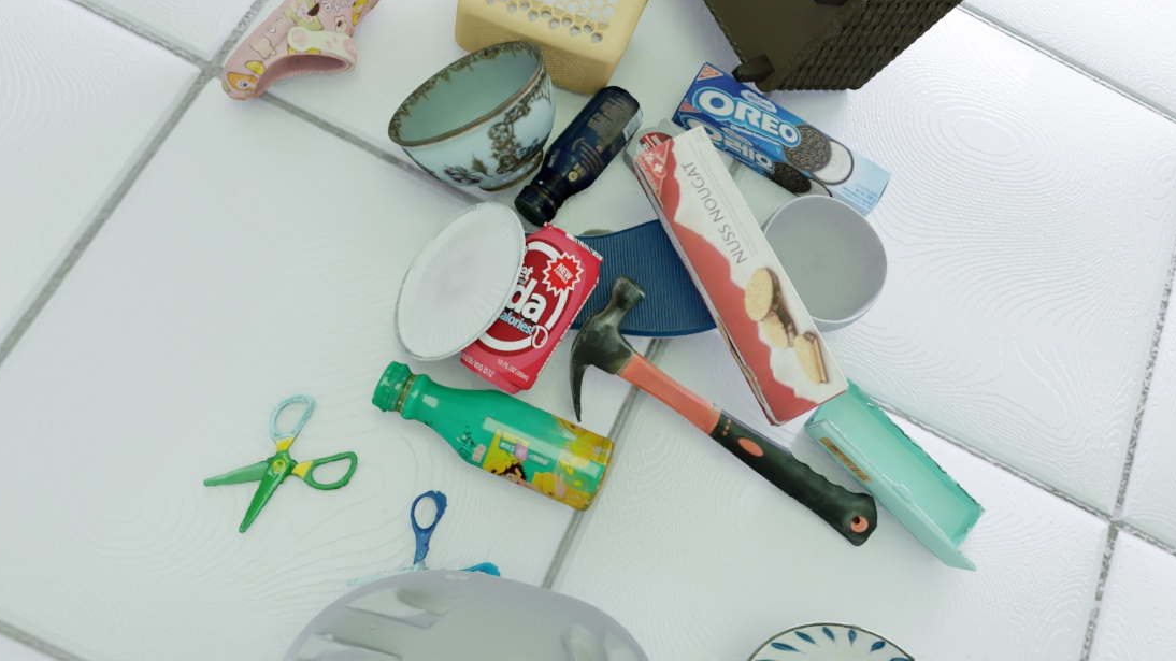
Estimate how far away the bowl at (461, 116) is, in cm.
92.5
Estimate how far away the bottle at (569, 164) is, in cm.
96.7
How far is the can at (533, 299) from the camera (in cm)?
86.7
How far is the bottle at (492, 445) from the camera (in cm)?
85.9
